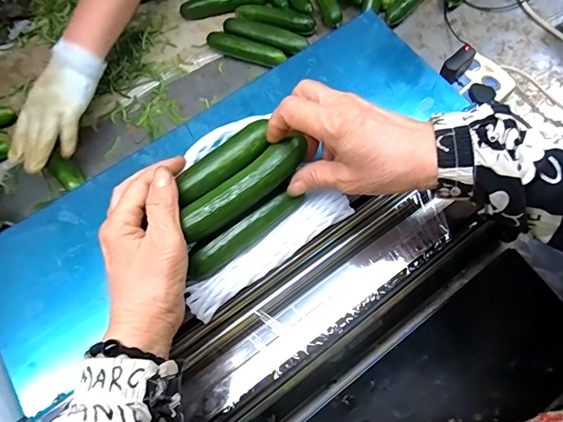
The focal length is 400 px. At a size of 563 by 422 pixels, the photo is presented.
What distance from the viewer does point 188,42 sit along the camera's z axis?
2.266 ft

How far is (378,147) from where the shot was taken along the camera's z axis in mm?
273

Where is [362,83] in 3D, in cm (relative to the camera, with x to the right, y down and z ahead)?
(8.8, -13.7, 42.0)

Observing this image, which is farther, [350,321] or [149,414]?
[350,321]

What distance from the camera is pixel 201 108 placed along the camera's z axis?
63.1 centimetres

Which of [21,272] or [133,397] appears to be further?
[21,272]

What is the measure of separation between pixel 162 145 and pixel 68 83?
220 mm

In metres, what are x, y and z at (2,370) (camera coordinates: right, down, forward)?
(-0.236, 0.135, 0.367)

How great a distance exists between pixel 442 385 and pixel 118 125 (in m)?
0.571

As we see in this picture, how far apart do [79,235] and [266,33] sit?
0.423 meters

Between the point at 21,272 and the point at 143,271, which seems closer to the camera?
the point at 143,271

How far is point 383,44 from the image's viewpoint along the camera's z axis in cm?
43.7

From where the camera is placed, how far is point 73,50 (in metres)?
0.551

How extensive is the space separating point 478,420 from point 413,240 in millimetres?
171

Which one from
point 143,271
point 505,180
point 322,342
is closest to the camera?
point 505,180

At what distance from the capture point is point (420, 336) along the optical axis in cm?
37.7

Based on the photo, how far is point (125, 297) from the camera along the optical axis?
279 mm

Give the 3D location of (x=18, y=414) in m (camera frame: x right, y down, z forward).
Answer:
(-0.209, 0.163, 0.346)

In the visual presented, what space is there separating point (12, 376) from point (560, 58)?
2.688 feet

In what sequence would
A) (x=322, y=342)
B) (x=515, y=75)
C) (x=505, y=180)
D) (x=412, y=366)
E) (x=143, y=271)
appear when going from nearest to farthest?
(x=505, y=180), (x=143, y=271), (x=322, y=342), (x=412, y=366), (x=515, y=75)

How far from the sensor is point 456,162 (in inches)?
10.09

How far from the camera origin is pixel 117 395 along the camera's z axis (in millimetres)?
253

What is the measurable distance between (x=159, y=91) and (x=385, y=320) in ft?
1.639
